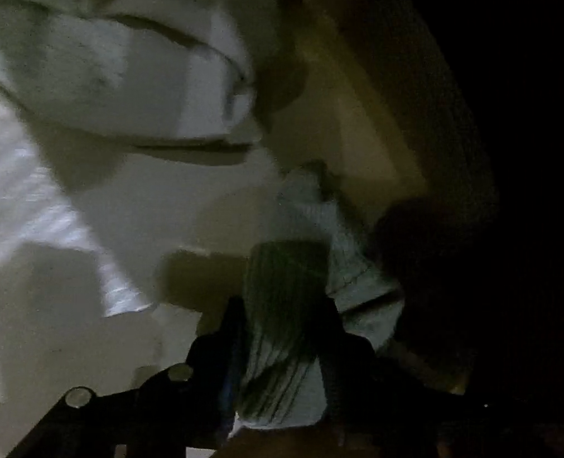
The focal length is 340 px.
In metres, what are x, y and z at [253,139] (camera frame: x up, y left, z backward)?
(0.036, 0.012, -0.137)

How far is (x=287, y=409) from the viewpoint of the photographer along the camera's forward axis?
0.380 ft

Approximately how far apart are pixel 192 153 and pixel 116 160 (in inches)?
1.13

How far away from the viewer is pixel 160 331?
0.113m

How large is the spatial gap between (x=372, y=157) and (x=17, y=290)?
0.171 meters

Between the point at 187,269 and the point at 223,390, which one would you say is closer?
the point at 223,390

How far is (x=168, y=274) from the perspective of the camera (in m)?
0.116

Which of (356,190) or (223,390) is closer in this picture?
(223,390)

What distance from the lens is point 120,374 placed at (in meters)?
0.104

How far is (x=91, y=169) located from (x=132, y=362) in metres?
0.068

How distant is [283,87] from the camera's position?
146 millimetres

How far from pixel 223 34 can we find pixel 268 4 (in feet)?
0.078

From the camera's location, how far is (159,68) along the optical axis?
3.92 inches

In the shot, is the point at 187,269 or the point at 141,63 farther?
the point at 187,269

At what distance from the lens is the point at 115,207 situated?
0.107 metres

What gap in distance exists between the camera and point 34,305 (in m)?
0.090

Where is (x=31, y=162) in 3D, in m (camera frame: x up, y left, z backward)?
(0.022, 0.084, -0.091)

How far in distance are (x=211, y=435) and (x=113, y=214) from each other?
77 millimetres

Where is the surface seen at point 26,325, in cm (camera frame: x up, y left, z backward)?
(-3.3, 8.5, -8.8)

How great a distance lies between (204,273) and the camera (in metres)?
0.123
